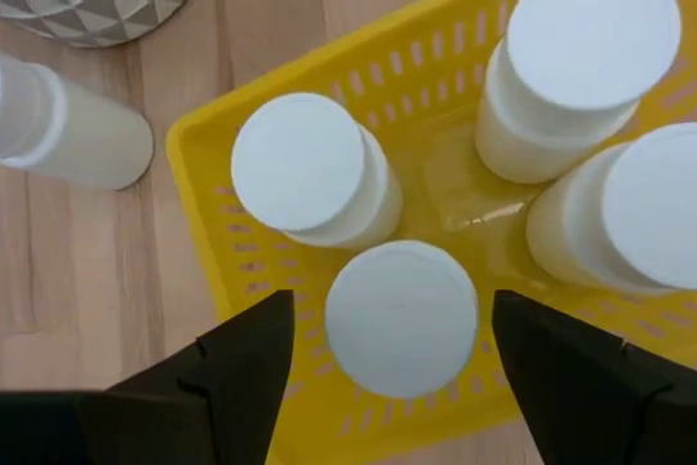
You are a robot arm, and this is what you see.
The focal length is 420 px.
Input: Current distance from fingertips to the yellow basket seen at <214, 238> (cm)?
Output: About 5.7 cm.
